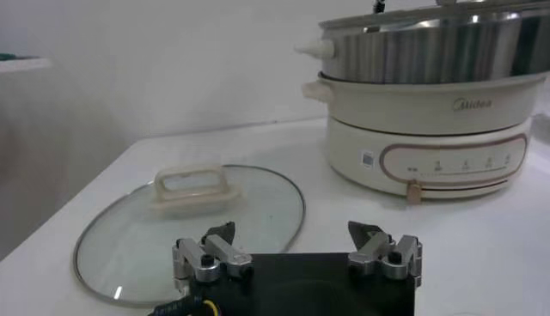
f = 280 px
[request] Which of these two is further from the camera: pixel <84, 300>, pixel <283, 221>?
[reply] That would be pixel <283, 221>.
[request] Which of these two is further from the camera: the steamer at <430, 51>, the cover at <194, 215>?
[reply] That would be the cover.
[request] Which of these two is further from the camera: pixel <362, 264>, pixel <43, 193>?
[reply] That would be pixel <43, 193>.
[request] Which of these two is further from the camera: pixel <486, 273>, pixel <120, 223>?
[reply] That would be pixel <120, 223>.
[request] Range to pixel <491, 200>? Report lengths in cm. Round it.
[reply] Its depth is about 35 cm.
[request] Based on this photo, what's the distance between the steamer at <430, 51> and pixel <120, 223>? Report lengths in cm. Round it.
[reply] They're about 42 cm apart.
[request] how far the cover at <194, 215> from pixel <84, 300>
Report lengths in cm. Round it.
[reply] My estimate is 15 cm.
